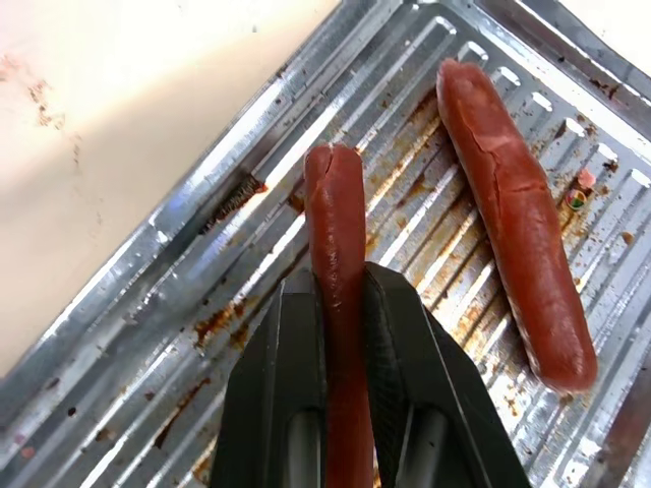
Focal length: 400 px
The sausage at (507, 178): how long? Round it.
Approx. 9 cm
